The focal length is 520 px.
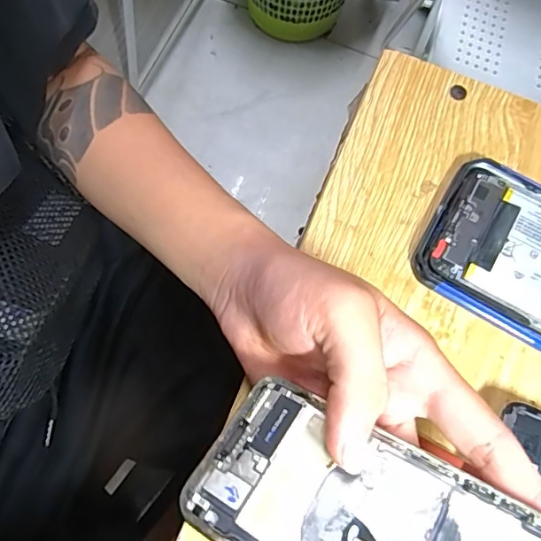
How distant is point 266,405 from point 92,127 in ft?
0.697

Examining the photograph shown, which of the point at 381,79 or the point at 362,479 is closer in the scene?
the point at 362,479

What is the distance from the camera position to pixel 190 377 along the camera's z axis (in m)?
0.380

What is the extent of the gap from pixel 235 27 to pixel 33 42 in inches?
41.97

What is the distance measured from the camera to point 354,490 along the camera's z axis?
20.1 cm

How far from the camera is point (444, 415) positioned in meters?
0.211

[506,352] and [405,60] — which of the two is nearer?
[506,352]

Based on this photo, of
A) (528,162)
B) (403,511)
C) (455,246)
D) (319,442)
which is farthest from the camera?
(528,162)

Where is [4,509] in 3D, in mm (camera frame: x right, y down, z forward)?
(-181, 161, 347)

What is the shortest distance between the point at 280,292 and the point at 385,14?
1.278 meters

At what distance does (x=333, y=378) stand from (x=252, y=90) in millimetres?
1097

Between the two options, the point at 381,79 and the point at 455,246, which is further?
the point at 381,79

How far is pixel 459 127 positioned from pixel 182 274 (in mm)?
198

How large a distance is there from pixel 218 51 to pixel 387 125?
1.006 m

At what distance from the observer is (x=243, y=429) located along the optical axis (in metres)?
0.218

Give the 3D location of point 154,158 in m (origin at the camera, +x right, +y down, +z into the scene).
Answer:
(-0.070, -0.067, 0.305)

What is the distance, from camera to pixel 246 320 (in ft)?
0.822

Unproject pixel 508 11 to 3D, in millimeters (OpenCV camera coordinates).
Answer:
(352, -386, 772)

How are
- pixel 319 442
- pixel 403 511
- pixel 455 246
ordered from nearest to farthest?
1. pixel 403 511
2. pixel 319 442
3. pixel 455 246

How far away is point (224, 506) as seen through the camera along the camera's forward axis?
19.9cm

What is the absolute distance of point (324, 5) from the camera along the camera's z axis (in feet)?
3.676

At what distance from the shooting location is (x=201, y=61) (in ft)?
3.964

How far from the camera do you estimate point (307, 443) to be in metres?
0.216
